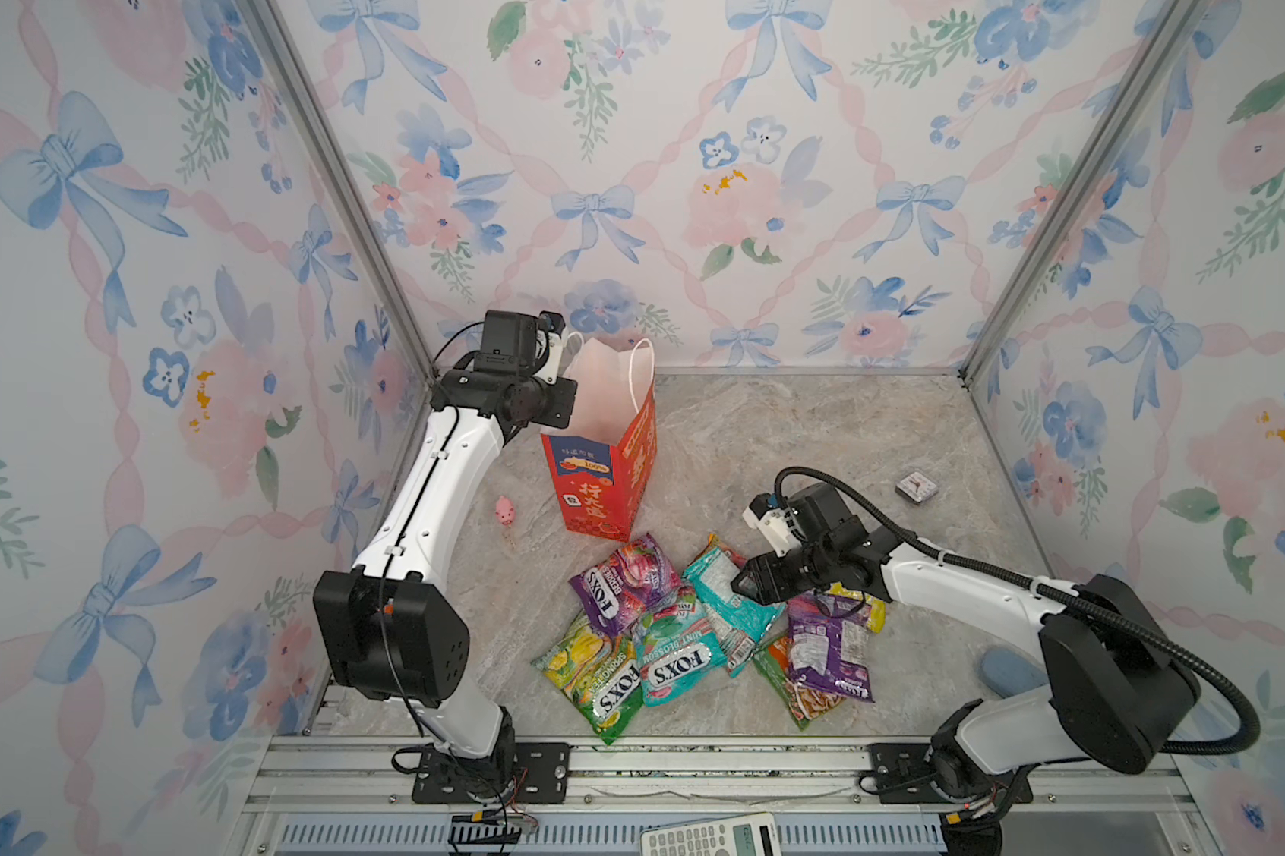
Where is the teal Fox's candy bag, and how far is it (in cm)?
(677, 651), 81.0 cm
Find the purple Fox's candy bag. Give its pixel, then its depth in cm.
(635, 580), 87.3 cm
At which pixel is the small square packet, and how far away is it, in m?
(915, 486), 1.024 m
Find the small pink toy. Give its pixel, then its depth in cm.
(503, 511), 98.8 cm
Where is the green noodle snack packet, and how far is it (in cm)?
(803, 703), 80.2 cm
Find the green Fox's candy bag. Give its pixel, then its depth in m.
(598, 668), 0.810 m
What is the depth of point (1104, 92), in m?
0.838
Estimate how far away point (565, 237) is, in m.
1.032
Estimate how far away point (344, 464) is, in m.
0.949
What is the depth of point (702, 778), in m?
0.761
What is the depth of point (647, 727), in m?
0.795
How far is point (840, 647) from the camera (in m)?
0.826
